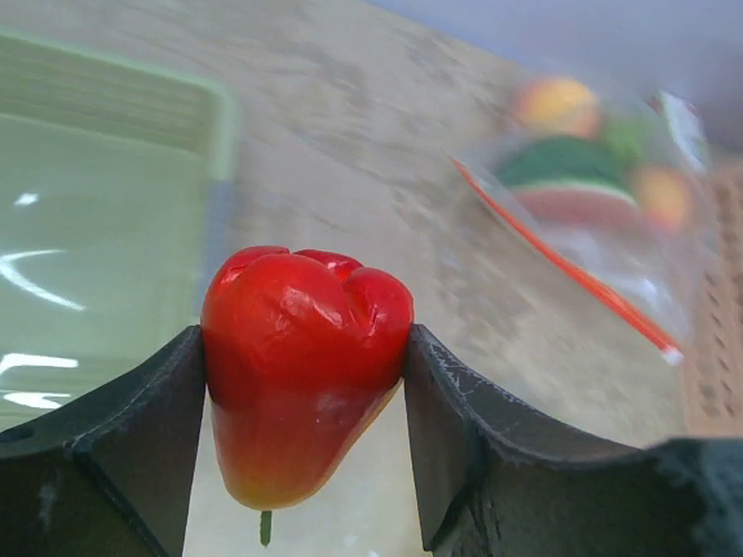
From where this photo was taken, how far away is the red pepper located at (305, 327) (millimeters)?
Around 120 millimeters.
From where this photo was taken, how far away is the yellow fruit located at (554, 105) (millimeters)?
Around 453 millimeters.
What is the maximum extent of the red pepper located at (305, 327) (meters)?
Around 0.077 meters.
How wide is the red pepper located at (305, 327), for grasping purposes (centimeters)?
Around 5.0 centimeters.
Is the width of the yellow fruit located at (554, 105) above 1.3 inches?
Yes.
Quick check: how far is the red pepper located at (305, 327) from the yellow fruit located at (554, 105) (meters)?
Around 0.420 meters.
